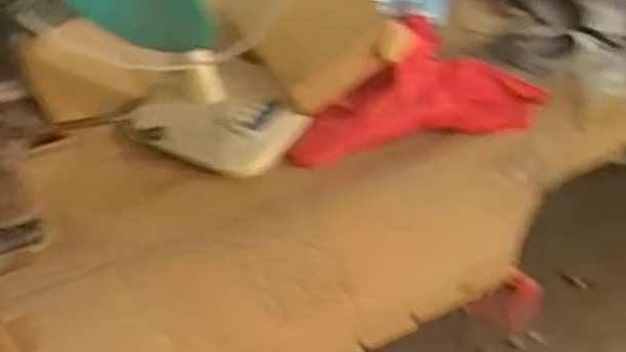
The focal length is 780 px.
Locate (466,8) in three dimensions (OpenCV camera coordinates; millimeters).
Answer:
(311, -338, 1567)

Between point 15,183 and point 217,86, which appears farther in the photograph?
point 217,86

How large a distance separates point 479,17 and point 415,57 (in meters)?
0.263

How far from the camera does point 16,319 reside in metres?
1.113

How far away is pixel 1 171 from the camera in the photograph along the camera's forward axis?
1.245 metres

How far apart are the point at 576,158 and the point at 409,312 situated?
0.396 m

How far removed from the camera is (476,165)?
4.254 ft

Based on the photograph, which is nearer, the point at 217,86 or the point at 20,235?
the point at 20,235

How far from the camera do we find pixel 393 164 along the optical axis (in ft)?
4.216

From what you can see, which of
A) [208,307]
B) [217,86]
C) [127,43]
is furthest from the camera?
[217,86]

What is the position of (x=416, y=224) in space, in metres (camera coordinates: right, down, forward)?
(0.166, 0.077, 1.234)

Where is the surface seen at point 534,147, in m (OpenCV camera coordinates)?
(0.380, -0.050, 1.315)

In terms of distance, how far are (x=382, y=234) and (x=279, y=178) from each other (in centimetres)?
19.5

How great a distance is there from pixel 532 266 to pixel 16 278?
0.845 m

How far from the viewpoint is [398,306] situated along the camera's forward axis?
121.6 centimetres

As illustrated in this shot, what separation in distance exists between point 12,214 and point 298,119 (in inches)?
18.47

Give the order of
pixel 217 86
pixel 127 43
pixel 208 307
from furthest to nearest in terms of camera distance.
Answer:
pixel 217 86 → pixel 127 43 → pixel 208 307

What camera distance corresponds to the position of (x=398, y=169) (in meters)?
1.282

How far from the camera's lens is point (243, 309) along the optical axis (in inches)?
45.19

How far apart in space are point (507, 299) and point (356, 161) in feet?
1.137

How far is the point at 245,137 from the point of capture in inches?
52.65

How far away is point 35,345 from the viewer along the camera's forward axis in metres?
1.080

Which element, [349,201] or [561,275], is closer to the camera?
[349,201]
